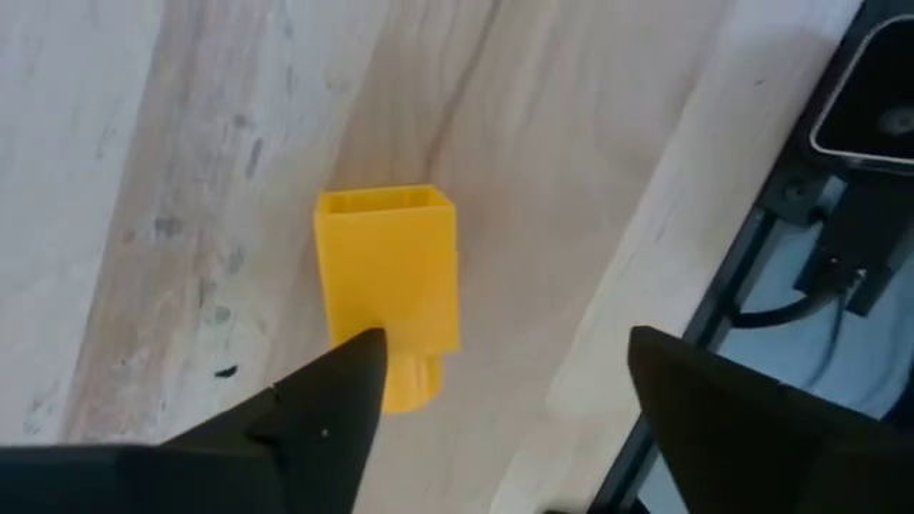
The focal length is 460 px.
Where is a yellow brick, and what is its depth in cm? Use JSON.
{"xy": [389, 293], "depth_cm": 10.5}
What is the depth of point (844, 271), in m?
0.14
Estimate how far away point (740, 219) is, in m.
0.16
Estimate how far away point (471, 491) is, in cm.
17.1
